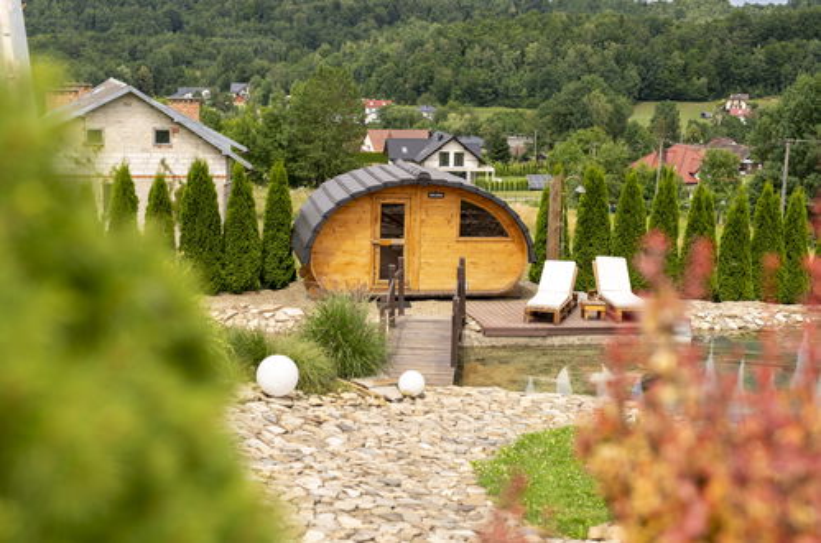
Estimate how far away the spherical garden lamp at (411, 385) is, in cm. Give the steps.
Edge pixels: (397, 383), (425, 383)
True size ≈ 27.1 cm
Size in pixels = 425 - 397 = 28 px
Focal length ≈ 920 px
Depth = focal length * true size / size in pixels = 920 * 27.1 / 28 = 890.4 cm
